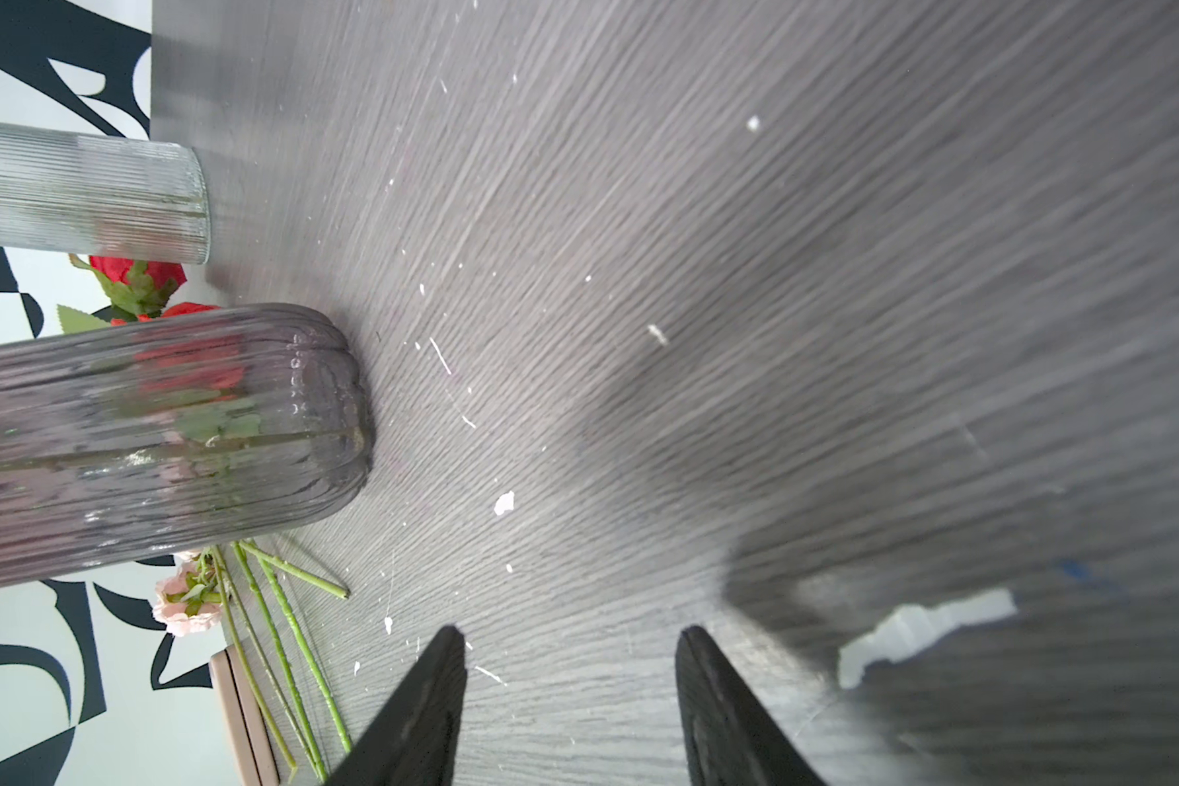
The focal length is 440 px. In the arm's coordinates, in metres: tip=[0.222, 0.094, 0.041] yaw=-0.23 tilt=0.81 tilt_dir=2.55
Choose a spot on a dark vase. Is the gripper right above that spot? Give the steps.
Dark vase: pixel (185, 432)
Going straight down, the gripper lands at: (652, 586)
Error right in the image ≈ -0.160 m
Error up in the image ≈ 0.021 m
Image right, in the arm's axes = (cos(yaw), sin(yaw)) = (cos(-0.23), sin(-0.23)) = (0.974, -0.228)
Image up, in the arm's axes = (-sin(yaw), cos(yaw)) = (0.228, 0.974)
Move = error right × image right + error up × image up = -0.160 × (0.974, -0.228) + 0.021 × (0.228, 0.974) = (-0.151, 0.057) m
Goal = tip + move = (0.222, 0.094) + (-0.151, 0.057) = (0.071, 0.151) m
Distance to move = √((-0.151)² + 0.057²) = 0.161 m
Lined up (within 0.02 m)? 0.161 ≥ 0.02, so no
